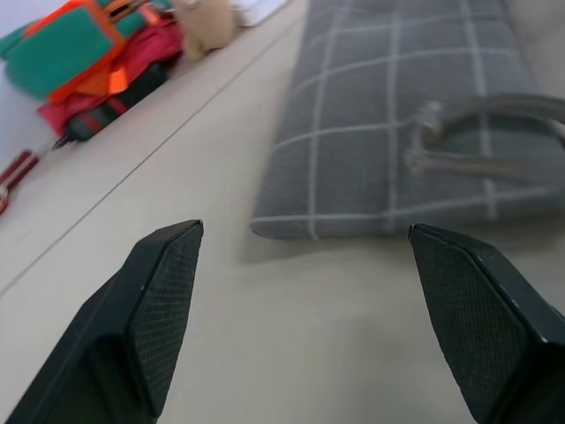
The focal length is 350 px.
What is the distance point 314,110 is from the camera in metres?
0.173

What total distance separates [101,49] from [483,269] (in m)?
0.462

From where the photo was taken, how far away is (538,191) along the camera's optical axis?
0.350 feet

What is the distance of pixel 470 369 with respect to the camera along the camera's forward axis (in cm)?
7.0

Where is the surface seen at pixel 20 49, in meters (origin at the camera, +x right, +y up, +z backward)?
(-0.285, 0.181, -0.384)

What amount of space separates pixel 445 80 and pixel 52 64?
0.422m

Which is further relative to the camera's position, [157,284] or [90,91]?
[90,91]

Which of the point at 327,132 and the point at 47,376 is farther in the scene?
the point at 327,132

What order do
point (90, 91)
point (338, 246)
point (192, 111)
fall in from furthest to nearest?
point (90, 91) > point (192, 111) > point (338, 246)

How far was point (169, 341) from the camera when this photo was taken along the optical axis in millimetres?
74

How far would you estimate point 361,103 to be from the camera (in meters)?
0.164

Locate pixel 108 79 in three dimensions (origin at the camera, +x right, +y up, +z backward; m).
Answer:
(-0.211, 0.166, -0.429)

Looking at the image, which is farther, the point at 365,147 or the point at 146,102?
the point at 146,102

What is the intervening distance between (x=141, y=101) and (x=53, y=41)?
111 millimetres

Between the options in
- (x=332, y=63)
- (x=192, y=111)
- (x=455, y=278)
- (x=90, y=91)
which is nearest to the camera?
(x=455, y=278)

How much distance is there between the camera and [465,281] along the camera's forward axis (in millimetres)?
72

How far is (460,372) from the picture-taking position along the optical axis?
0.242 feet

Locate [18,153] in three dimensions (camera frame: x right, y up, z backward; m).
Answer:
(-0.424, 0.098, -0.565)

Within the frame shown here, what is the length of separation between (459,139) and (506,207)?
0.104 feet

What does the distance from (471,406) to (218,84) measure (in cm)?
34.7

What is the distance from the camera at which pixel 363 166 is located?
0.144 m

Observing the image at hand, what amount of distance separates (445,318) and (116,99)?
48.0 cm

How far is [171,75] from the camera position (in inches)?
18.57
